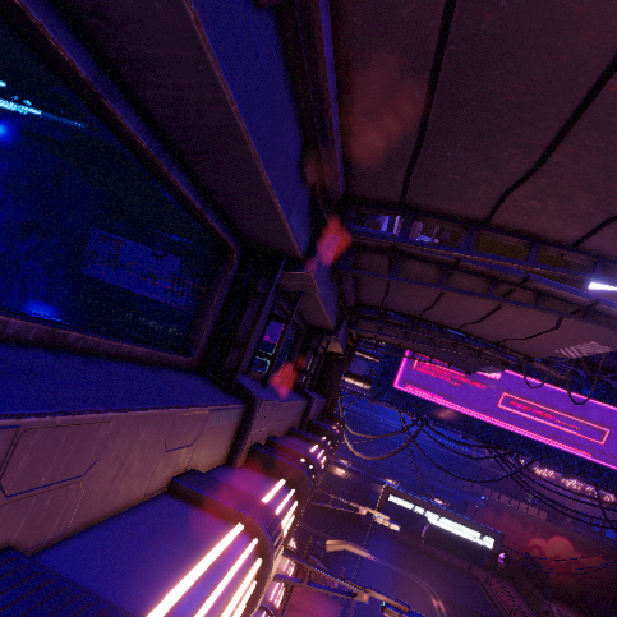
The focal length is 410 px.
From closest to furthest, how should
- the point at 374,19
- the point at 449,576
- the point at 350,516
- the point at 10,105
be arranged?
the point at 10,105 < the point at 374,19 < the point at 449,576 < the point at 350,516

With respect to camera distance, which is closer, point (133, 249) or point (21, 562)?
point (21, 562)

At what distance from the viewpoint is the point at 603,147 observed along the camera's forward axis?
2.74 m

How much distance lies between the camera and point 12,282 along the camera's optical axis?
2.07 m

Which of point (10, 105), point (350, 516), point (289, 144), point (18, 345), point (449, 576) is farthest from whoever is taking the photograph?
point (350, 516)

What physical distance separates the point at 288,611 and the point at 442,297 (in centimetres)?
1887

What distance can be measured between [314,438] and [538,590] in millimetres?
37034

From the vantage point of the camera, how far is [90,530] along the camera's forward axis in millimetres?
2115

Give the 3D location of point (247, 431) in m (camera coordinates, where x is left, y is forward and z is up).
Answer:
(0.66, 4.35, -1.32)

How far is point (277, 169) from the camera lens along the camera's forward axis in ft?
9.93

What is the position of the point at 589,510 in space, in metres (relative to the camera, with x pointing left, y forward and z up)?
(-25.96, 37.42, -18.72)

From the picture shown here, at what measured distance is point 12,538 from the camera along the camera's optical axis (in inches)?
63.7

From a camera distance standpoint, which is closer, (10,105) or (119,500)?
(10,105)

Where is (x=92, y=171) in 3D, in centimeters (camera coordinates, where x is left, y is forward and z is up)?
(123, 233, 77)

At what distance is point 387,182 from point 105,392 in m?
3.07

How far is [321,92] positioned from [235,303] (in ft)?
7.64

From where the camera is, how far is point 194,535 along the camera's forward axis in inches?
97.7

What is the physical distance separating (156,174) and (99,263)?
0.72 metres

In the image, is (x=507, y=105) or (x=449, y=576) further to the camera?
(x=449, y=576)

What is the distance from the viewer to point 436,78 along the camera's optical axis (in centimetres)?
265

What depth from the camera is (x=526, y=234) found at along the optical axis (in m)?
4.12

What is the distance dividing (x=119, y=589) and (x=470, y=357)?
35.5ft

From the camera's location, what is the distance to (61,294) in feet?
7.87
